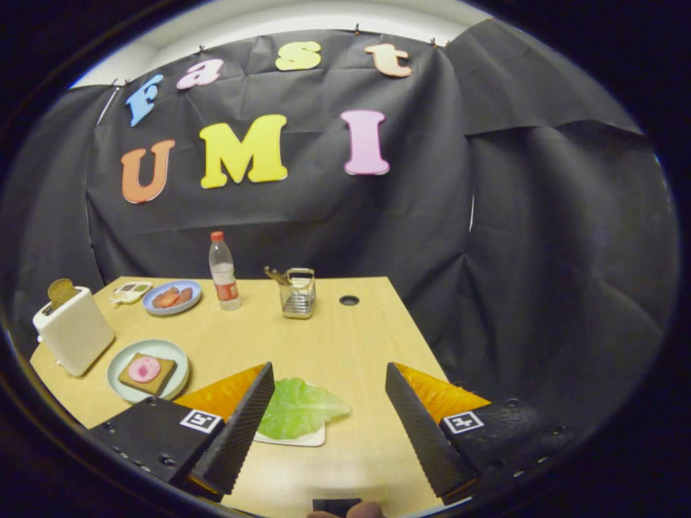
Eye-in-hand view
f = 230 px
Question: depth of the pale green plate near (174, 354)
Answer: I'd say 0.33 meters.

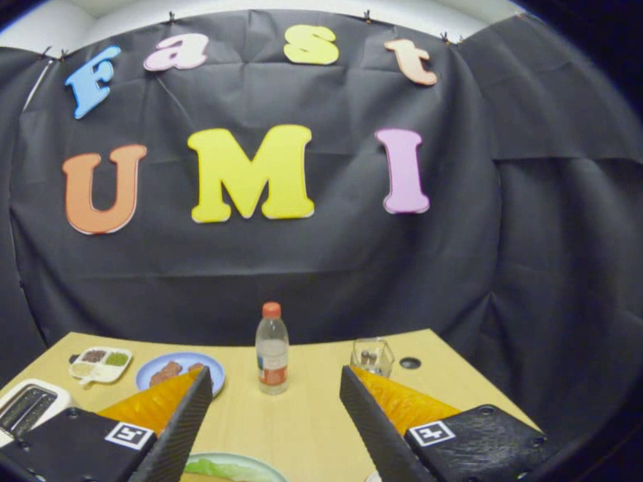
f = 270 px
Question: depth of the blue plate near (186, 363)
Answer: I'd say 0.51 meters.

